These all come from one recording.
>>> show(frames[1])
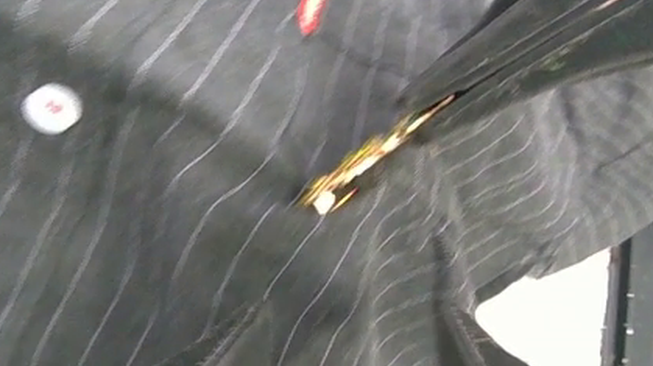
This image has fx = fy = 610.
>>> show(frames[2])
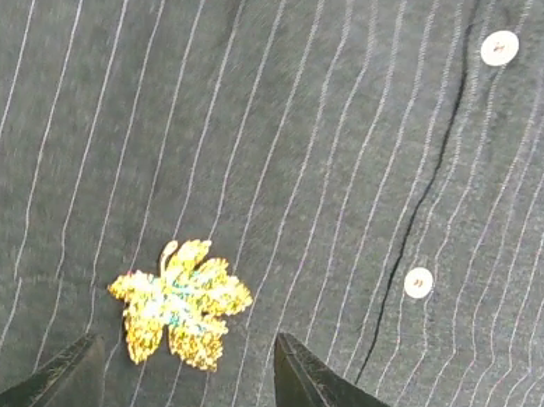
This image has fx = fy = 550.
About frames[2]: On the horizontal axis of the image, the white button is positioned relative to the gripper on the right.
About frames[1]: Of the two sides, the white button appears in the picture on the left.
